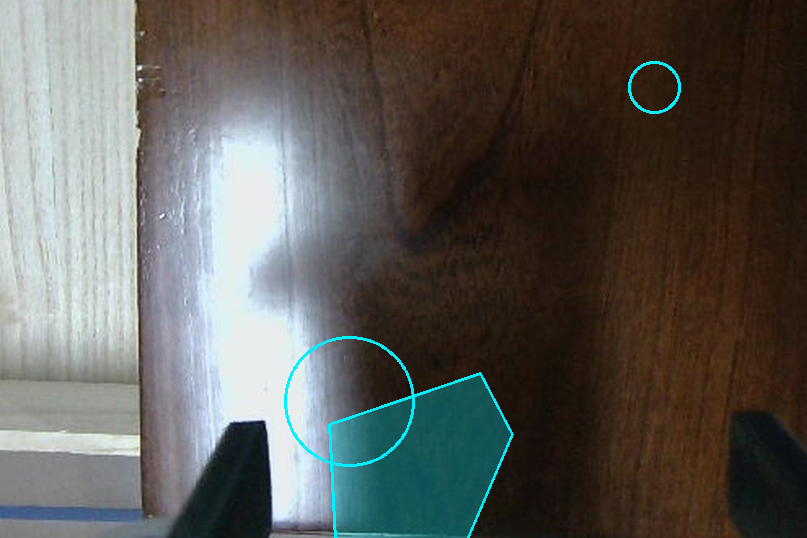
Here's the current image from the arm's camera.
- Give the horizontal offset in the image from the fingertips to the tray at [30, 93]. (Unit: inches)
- left: 10.6 in
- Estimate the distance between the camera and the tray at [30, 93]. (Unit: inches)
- 18.7 in
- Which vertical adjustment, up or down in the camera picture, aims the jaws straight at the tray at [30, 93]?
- up
